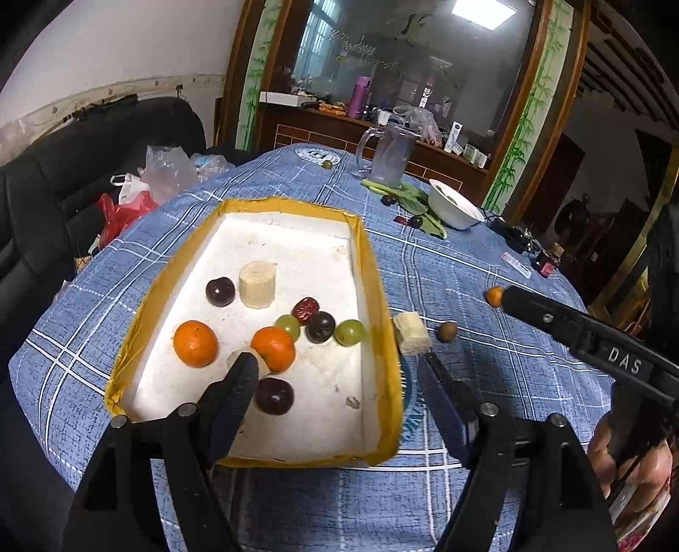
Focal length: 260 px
After rotating the image a quarter turn to the right, would the small bottle at 550,261 sit above or below the red date at 307,309? Return JSON.
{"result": "below"}
Relative to the small bottle at 550,261, is the camera's pointing error a leftward one? Return JSON.
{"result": "yes"}
If this photo were flipped horizontally, left to right, would the red date at 307,309 be on the left or right side of the brown longan at 447,331? Return JSON.
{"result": "right"}
Numbering the items starting from the image's right edge, which gets number 1, the banana chunk at 257,283 or the brown longan at 447,331? Return JSON.
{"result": "the brown longan"}
